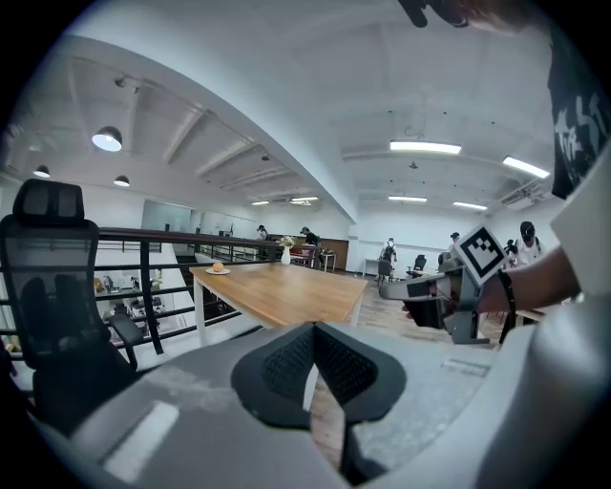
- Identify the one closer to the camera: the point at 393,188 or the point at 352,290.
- The point at 352,290.
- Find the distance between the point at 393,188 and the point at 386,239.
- Approx. 6.5 feet.
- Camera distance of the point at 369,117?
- Approx. 6.9 feet.
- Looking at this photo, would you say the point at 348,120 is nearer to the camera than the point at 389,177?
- Yes.
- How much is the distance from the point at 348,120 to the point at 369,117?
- Approx. 1.4 feet.
